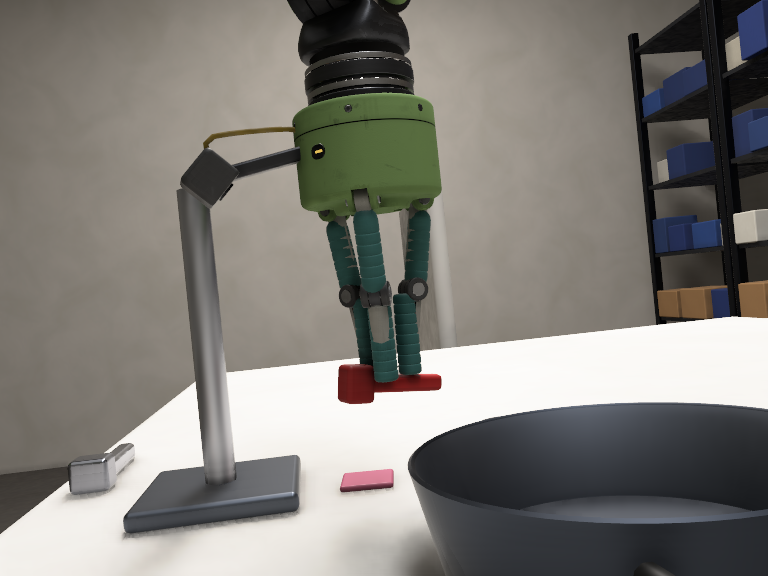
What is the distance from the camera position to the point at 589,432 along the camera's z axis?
370 mm

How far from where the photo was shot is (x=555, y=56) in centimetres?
460.4

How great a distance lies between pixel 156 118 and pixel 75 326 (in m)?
1.384

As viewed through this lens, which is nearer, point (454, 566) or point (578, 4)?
point (454, 566)

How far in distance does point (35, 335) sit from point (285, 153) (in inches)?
172.44

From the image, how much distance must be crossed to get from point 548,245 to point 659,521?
4.517m

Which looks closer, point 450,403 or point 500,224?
point 450,403

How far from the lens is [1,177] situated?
4208mm

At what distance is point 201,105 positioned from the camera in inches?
171.03

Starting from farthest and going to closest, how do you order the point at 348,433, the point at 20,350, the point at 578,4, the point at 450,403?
the point at 578,4, the point at 20,350, the point at 450,403, the point at 348,433

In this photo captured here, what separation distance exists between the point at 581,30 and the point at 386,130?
4.754 metres

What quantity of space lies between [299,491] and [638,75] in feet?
14.880

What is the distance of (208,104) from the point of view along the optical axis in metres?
4.349

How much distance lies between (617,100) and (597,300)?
1.356 meters

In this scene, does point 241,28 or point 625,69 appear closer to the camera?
point 241,28

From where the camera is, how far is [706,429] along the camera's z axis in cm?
34.5

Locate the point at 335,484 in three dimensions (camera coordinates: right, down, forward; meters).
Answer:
(-0.032, 0.129, 0.452)

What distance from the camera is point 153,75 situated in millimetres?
4313

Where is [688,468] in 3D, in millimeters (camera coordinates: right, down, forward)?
(153, 91, 347)

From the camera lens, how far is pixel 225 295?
171.25 inches

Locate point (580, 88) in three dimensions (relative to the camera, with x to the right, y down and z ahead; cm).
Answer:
(131.7, -133.7, 462.1)

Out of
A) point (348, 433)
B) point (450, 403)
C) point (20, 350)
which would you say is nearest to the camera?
point (348, 433)

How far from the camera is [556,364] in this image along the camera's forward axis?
0.918 meters
